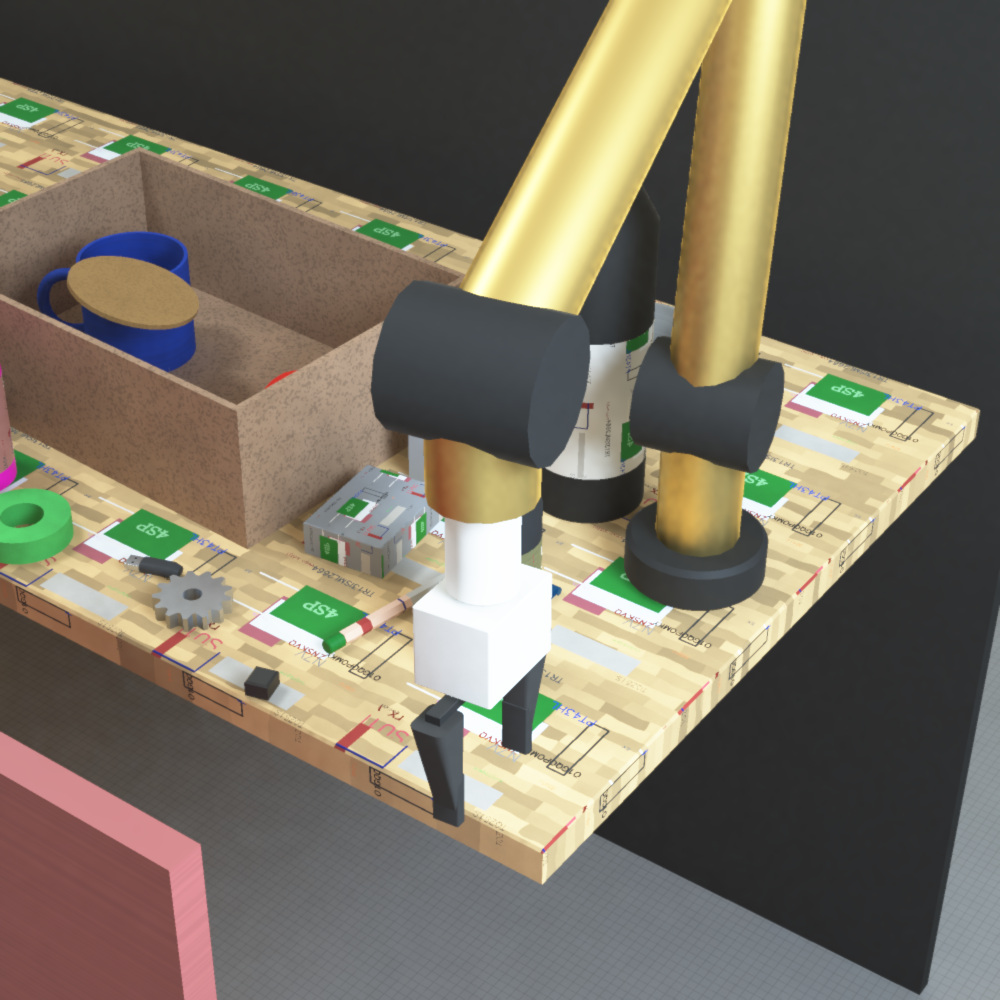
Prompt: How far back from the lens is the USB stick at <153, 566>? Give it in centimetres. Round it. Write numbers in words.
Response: One hundred forty-three centimetres.

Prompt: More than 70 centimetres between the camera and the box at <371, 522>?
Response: Yes.

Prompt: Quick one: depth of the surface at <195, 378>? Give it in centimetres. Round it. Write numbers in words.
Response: One hundred sixty-six centimetres.

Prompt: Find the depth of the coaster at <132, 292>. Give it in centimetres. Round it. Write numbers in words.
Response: One hundred fifty-seven centimetres.

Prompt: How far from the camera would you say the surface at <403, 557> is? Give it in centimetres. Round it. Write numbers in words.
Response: One hundred forty-six centimetres.

